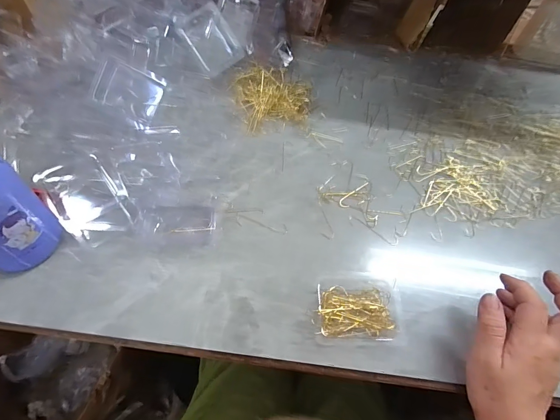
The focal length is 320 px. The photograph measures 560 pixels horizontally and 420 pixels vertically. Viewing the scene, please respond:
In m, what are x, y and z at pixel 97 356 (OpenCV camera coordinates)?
(-0.338, 0.270, 0.592)

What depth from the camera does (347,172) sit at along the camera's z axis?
1.491 ft

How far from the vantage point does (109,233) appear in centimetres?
36.7

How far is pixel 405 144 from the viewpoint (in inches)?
19.65

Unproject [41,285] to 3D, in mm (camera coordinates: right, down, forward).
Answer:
(-250, 78, 334)

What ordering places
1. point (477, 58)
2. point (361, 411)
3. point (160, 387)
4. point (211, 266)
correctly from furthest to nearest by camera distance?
point (160, 387) → point (477, 58) → point (361, 411) → point (211, 266)

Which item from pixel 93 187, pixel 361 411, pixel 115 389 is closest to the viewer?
pixel 93 187

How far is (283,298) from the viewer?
13.69 inches

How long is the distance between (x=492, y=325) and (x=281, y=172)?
28.7cm

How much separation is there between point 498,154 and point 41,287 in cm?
62.9

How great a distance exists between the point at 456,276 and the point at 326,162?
0.710ft

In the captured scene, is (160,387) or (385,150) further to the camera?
(160,387)

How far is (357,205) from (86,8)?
1.596 ft

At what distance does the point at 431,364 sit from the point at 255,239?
22.1 cm

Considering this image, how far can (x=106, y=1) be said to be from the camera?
0.489 metres

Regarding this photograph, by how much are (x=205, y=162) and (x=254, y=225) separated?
0.121 meters

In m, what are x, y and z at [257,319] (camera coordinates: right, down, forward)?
(-0.023, 0.112, 0.331)

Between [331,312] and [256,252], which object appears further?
[256,252]

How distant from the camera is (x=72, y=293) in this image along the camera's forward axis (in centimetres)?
33.3

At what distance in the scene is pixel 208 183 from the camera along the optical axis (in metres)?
0.422

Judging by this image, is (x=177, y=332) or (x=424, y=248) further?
(x=424, y=248)

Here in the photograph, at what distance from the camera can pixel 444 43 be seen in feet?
2.298

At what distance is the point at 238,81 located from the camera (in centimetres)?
53.7
